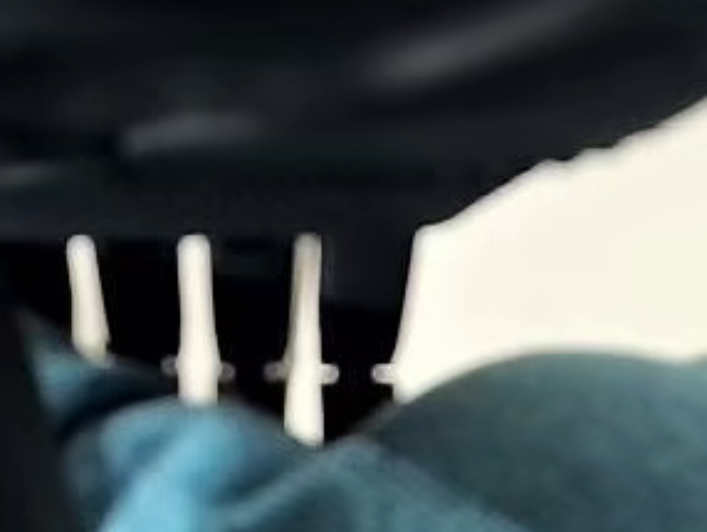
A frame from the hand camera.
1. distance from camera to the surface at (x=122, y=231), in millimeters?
The depth is 76 mm.
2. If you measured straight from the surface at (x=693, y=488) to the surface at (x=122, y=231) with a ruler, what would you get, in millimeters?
Somewhere around 88 mm.
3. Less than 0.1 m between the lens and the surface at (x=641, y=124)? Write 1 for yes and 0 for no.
1
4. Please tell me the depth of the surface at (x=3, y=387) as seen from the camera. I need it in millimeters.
Maybe 67 mm.
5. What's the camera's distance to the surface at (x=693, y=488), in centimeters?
Maybe 11.2 cm.
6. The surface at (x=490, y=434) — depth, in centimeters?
10.7 cm.
